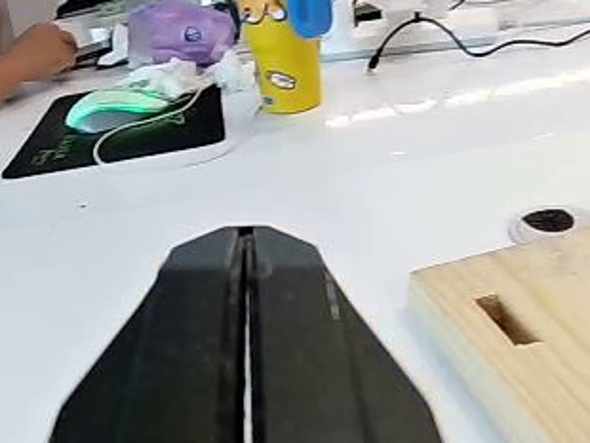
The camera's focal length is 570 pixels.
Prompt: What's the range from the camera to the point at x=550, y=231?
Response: Depth: 37.9 cm.

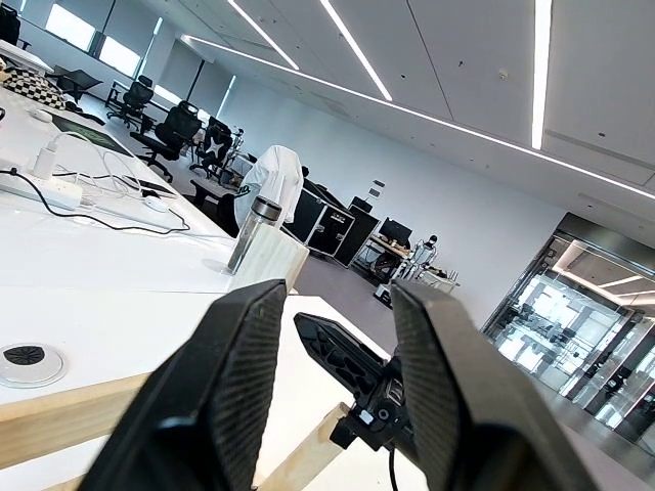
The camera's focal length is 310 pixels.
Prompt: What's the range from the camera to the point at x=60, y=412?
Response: Depth: 12.6 cm.

